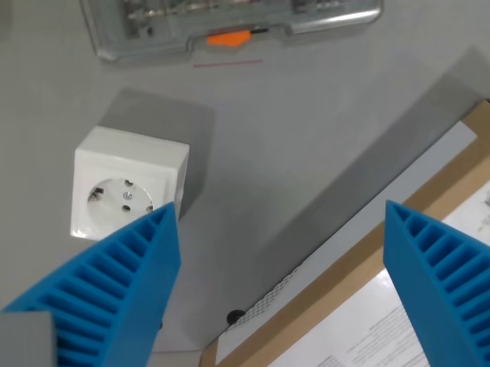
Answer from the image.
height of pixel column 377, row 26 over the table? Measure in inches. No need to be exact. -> 0
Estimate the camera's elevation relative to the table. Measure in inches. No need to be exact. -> 14
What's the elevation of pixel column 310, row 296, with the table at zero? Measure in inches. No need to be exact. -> 2
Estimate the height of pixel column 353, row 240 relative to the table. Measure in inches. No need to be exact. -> 1
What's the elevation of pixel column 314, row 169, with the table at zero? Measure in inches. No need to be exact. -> 0
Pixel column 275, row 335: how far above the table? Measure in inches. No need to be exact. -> 2
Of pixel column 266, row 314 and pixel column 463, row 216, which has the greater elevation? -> pixel column 463, row 216
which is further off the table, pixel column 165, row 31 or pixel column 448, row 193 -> pixel column 448, row 193
